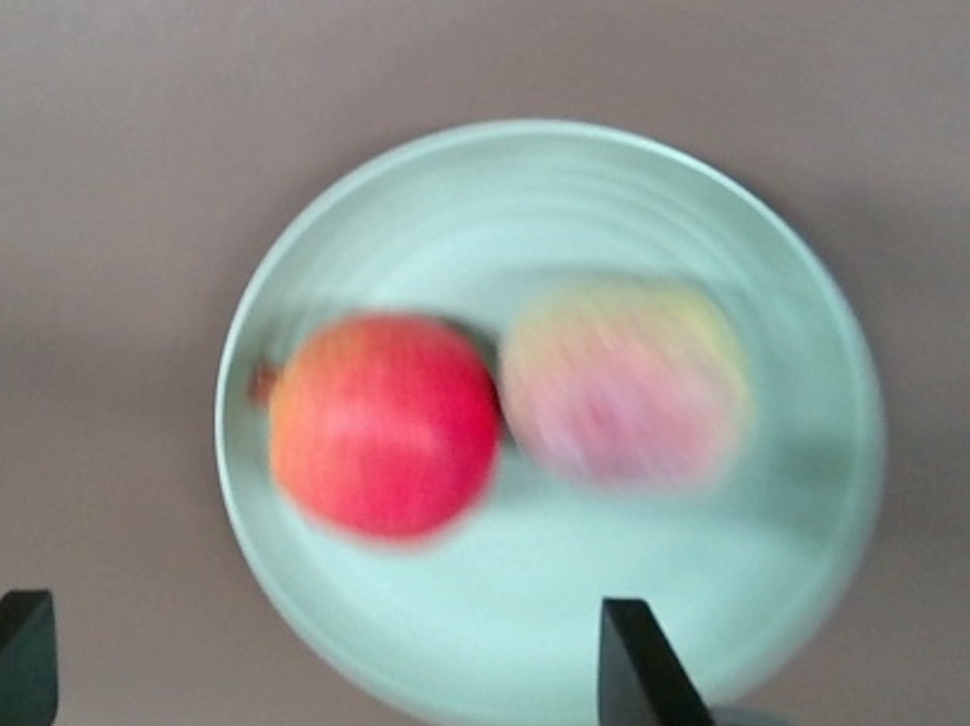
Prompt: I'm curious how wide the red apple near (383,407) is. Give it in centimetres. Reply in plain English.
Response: roughly 7.4 cm

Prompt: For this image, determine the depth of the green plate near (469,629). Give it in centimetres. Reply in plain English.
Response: Estimated at 35.7 cm.

